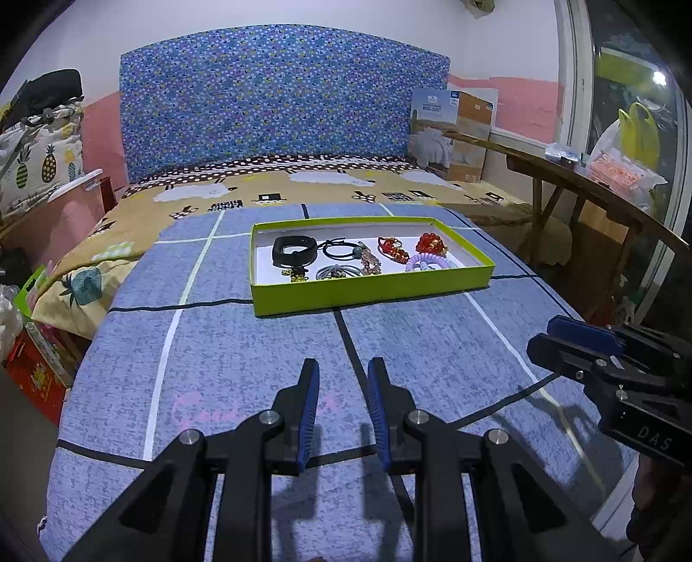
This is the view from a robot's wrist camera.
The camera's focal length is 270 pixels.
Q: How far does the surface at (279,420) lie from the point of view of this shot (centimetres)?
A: 7.7 cm
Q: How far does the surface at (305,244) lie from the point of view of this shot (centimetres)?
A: 34.2 cm
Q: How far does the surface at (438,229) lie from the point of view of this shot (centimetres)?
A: 38.8 cm
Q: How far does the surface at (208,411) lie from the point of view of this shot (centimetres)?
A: 15.3 cm
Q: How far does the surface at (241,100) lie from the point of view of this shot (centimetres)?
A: 101.5 cm
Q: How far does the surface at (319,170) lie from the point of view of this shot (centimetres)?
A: 114.5 cm
